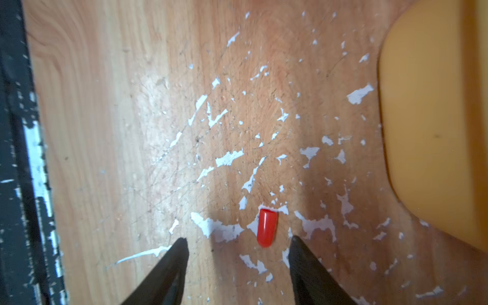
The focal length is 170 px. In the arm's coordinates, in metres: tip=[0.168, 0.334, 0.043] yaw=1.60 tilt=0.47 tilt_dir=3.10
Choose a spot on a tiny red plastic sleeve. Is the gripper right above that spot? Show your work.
Tiny red plastic sleeve: at (267, 227)
Spot straight below the gripper: (238, 222)
Offset right in the image ≈ 0.020 m
Offset up in the image ≈ -0.003 m
Image right, in the arm's axes = (cos(yaw), sin(yaw)) = (cos(1.60), sin(1.60)) = (-0.029, 1.000)
Image up, in the arm's axes = (-sin(yaw), cos(yaw)) = (-1.000, -0.029)
Move = offset right × image right + offset up × image up = 0.020 × (-0.029, 1.000) + (-0.003) × (-1.000, -0.029) = (0.002, 0.020) m
Target = tip + move = (0.168, 0.334) + (0.002, 0.020) = (0.170, 0.354) m
Length of the move = √(0.002² + 0.020²) = 0.02010 m
Lined up (within 0.02 m)? 0.02010 ≥ 0.02, so no
